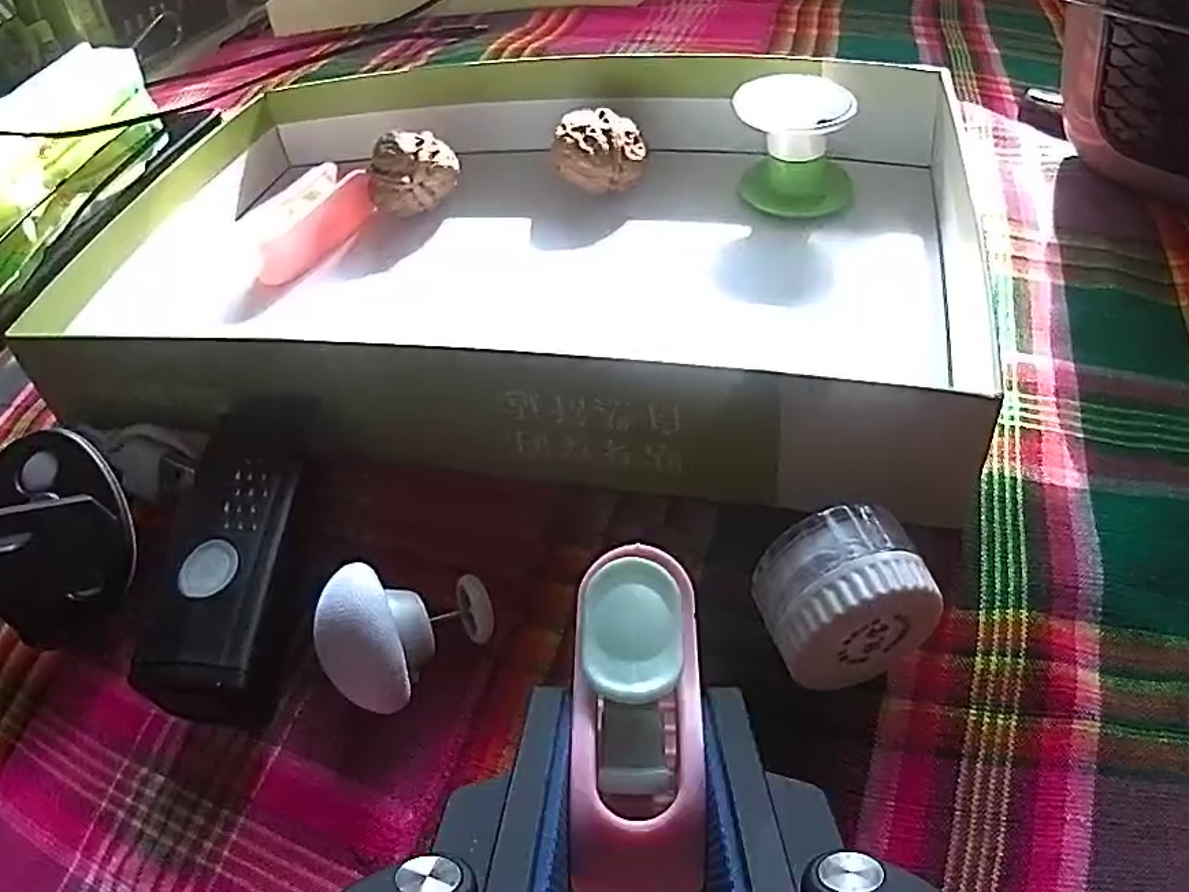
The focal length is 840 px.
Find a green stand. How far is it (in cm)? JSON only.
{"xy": [780, 186], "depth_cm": 22.6}
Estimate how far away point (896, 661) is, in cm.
13.6
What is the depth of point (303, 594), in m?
0.162
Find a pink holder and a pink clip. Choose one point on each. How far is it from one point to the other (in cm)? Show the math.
Pink holder: at (620, 853), depth ≈ 10.2 cm
Pink clip: at (658, 754), depth ≈ 10.8 cm
Offset across the image ≈ 1.3 cm
Depth offset = 10.8 − 10.2 = 0.6 cm
Distance = √(offset across the image² + depth offset²) = √(1.3² + 0.6²) = 1.4 cm
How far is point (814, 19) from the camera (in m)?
0.356
